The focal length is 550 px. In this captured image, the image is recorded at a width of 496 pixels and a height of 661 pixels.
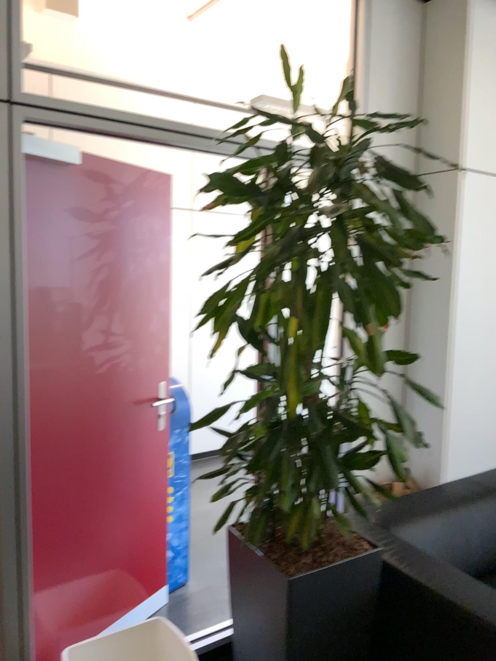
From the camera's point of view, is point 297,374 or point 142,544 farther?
point 142,544

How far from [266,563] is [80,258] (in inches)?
51.4

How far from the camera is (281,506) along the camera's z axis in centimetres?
168

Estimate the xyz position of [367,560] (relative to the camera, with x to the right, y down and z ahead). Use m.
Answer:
(0.40, 0.80, 1.85)

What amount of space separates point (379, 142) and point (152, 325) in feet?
4.48

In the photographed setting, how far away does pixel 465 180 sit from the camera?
264 cm

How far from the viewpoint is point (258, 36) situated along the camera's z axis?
14.9ft

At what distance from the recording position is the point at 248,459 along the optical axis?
1659 millimetres

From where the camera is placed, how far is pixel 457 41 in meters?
2.55

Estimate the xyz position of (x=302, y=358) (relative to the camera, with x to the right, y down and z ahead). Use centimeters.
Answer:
(15, 10, 154)

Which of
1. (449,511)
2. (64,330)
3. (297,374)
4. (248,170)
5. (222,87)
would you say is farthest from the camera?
(222,87)

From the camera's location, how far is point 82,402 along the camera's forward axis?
2232 mm

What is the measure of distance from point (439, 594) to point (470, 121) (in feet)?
6.77

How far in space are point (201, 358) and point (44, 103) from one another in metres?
3.04

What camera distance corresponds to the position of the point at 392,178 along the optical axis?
150cm

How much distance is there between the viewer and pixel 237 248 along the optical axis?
1762mm

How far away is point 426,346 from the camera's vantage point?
8.93ft

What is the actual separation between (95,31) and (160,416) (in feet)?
9.61

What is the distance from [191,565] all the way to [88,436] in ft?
4.32

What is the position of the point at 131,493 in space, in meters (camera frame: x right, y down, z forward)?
(-0.53, 0.78, 2.52)

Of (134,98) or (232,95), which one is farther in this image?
(232,95)

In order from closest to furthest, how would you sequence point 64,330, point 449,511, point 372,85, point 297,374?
point 297,374, point 64,330, point 449,511, point 372,85

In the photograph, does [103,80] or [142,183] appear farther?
[103,80]
